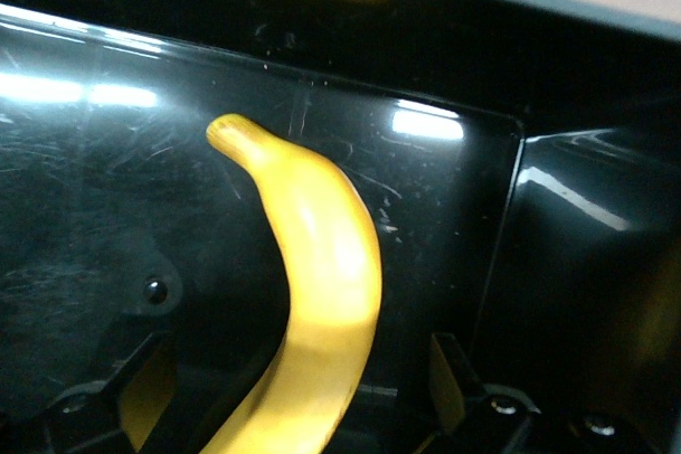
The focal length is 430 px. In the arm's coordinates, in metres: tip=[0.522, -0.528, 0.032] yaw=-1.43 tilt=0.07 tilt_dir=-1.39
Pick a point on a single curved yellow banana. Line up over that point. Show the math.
Single curved yellow banana: at (321, 303)
Where the gripper would land: (302, 358)
Offset right in the image: about 0.007 m
Offset up in the image: about 0.023 m
Image right, in the arm's axes = (cos(yaw), sin(yaw)) = (cos(-1.43), sin(-1.43)) = (0.140, -0.990)
Image up, in the arm's axes = (-sin(yaw), cos(yaw)) = (0.990, 0.140)
Move = offset right * image right + offset up * image up = 0.007 * (0.140, -0.990) + 0.023 * (0.990, 0.140) = (0.024, -0.004) m
New position = tip + move = (0.522, -0.528) + (0.024, -0.004) = (0.546, -0.532) m
Distance to move = sqrt(0.024^2 + (-0.004)^2) = 0.024 m
Lined up already (within 0.02 m)? 0.024 >= 0.02, so no
